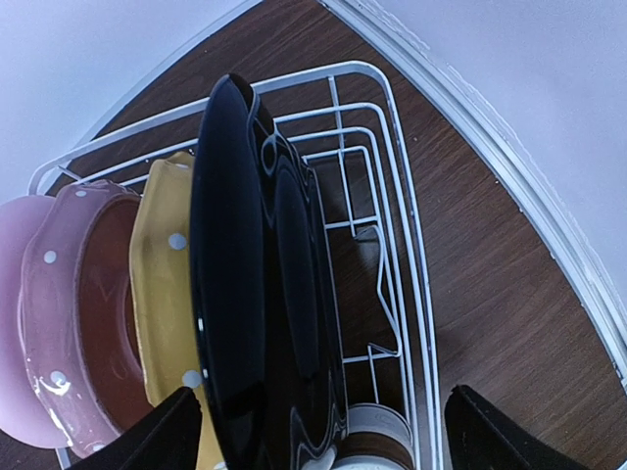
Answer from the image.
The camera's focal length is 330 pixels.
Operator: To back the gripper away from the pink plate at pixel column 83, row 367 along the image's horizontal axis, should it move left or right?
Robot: Right
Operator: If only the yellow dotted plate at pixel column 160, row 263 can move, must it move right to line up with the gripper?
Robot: Yes
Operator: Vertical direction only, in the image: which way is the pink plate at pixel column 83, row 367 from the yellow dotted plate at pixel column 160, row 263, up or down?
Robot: Down
